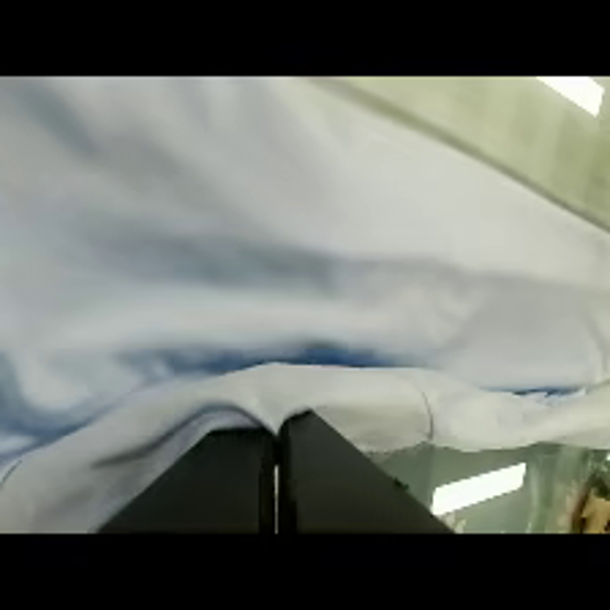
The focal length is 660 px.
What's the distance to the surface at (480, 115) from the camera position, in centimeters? 41.7 centimeters
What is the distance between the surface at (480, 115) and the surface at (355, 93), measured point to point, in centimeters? 12.3 centimeters
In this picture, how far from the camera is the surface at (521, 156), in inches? 18.1 inches
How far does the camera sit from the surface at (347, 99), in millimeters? 329 millimeters
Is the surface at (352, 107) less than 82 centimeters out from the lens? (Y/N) Y
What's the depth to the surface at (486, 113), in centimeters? 42.1 centimeters
